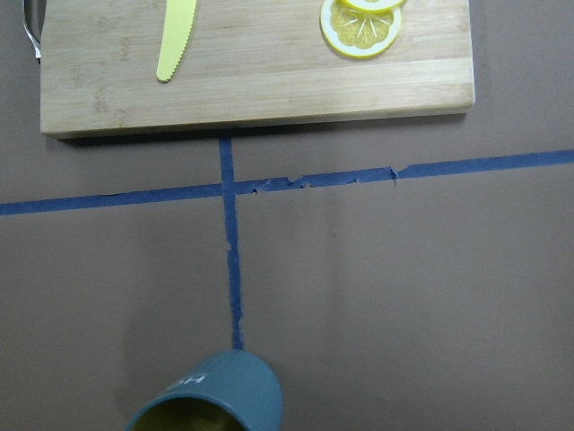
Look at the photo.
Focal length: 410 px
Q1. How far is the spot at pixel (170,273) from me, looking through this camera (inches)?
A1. ~12.8 in.

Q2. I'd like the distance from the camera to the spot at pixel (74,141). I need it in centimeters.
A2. ~33.9 cm.

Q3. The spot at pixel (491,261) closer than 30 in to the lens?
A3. Yes.

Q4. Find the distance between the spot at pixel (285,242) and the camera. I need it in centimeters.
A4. ~31.9 cm.

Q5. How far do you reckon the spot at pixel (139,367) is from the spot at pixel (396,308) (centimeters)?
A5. ~20.4 cm.

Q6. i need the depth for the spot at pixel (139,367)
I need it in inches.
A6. ~12.8 in.

